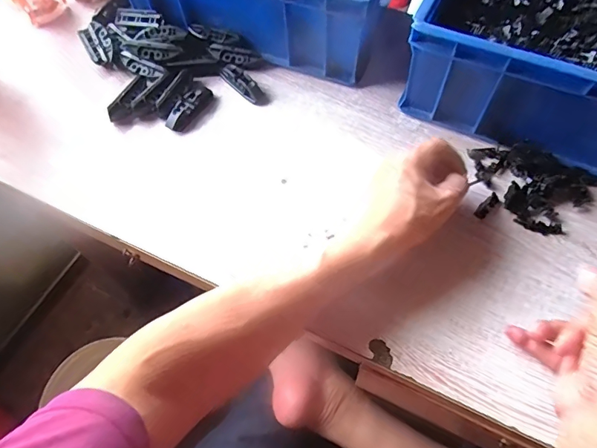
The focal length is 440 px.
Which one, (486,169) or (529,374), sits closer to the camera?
(529,374)

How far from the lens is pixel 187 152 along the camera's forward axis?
1.732 feet

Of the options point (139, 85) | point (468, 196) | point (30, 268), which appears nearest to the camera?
point (468, 196)

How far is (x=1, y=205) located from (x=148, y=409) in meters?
1.006

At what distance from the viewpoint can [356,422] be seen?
0.544 metres

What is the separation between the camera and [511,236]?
454 millimetres

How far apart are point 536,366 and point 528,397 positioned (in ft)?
0.090

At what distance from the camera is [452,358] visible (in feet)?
1.322

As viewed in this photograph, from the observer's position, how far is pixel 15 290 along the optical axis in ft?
3.871

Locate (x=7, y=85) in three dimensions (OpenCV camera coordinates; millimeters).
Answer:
(-372, -177, 564)

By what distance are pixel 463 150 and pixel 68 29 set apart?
22.58 inches

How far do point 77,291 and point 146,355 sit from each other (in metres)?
1.076

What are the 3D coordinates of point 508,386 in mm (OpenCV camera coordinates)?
(185, 143, 387)

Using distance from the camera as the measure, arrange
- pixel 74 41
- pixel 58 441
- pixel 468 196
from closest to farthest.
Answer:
pixel 58 441 < pixel 468 196 < pixel 74 41

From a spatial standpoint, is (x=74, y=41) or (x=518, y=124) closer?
(x=518, y=124)

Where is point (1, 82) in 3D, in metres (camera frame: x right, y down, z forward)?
(-0.384, -0.183, 0.568)

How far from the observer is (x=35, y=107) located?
0.550 meters

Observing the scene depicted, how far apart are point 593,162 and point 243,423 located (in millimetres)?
514

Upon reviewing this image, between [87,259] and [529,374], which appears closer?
[529,374]

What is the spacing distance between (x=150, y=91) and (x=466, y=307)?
0.434 metres

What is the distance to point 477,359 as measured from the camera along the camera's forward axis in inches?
15.77

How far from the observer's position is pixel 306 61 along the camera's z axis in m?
0.559

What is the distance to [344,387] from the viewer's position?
0.560 meters
